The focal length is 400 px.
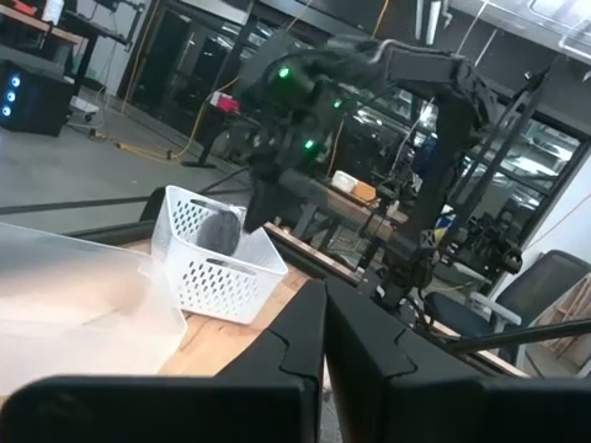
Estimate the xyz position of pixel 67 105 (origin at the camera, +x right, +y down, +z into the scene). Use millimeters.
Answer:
(-2083, -1060, 3600)

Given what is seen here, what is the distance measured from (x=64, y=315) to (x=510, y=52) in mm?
5056

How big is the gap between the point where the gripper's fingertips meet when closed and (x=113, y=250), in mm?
330

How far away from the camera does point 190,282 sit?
44.3 cm

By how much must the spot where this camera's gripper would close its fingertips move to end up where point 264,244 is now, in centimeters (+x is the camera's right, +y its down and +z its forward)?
(-5.3, 1.2, 45.5)

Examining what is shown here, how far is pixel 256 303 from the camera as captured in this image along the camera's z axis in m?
0.488

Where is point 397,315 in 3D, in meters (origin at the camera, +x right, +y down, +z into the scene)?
(0.188, 0.175, 0.740)

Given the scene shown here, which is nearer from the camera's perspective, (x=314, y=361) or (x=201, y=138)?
(x=314, y=361)

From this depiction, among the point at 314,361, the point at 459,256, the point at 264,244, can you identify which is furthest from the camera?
the point at 459,256

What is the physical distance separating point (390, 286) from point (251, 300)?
1.174 ft

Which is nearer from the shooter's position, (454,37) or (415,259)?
(415,259)

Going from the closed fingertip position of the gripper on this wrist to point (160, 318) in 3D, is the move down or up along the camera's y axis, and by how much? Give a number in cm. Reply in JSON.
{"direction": "down", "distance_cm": 7.1}

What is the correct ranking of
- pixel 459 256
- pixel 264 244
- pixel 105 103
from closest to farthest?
pixel 264 244 → pixel 459 256 → pixel 105 103

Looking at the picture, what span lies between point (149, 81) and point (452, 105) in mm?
4882

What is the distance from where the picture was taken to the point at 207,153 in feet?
16.085

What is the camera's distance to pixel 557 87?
13.872ft

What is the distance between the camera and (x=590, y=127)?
415.9 centimetres

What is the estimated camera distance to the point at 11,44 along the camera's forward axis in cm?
336.8

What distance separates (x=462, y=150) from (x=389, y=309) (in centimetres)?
31.2

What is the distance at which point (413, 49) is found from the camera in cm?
53.4

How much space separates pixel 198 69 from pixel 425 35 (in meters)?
2.590

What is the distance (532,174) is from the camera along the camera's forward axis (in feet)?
14.247

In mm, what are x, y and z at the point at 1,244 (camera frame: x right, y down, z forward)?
(-249, 19, 332)

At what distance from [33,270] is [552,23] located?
504.7 cm

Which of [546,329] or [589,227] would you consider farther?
[589,227]

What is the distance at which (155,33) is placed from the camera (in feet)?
15.356

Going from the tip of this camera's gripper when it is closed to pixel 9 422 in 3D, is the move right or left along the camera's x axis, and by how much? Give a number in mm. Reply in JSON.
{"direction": "left", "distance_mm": 34}
